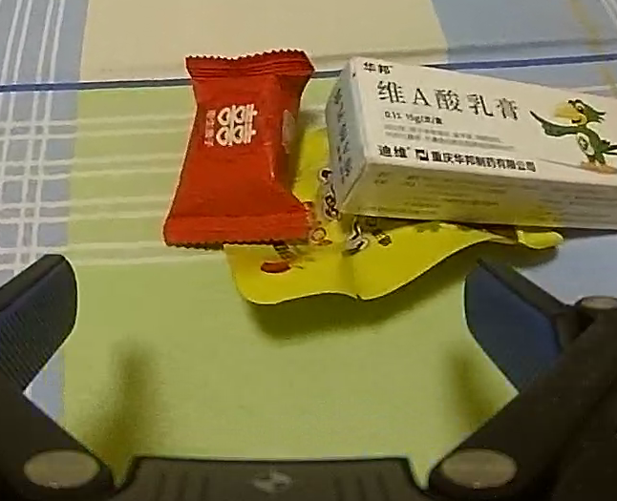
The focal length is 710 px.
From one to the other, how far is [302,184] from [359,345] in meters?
0.059

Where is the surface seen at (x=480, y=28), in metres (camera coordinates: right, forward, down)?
(0.074, 0.284, -0.091)

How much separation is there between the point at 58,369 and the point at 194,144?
0.085 meters

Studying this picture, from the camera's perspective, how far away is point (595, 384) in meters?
0.082

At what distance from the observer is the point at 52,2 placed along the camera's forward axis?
27.3 centimetres

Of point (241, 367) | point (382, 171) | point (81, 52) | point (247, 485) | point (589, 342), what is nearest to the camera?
point (247, 485)

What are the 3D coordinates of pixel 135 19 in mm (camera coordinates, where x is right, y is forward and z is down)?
(-71, 272, -92)

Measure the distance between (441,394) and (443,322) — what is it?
0.024m

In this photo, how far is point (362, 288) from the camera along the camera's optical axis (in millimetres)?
204

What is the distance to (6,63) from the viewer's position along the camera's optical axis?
10.10 inches

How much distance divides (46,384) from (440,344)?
12.1cm

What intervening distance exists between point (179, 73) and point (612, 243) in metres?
0.173

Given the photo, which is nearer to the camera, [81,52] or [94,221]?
[94,221]

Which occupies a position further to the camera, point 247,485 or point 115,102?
point 115,102

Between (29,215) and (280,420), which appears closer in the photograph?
(280,420)

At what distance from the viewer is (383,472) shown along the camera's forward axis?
0.067m

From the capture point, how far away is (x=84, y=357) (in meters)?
0.210

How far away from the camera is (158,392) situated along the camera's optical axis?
207 millimetres

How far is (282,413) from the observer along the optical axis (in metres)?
0.208

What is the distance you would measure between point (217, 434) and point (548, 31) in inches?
8.37

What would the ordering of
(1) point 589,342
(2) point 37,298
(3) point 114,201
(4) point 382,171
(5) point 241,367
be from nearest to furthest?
(1) point 589,342 < (2) point 37,298 < (4) point 382,171 < (5) point 241,367 < (3) point 114,201

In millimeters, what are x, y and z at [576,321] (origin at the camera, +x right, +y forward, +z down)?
(41, 106, 12)

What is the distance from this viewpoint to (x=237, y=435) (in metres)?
0.203
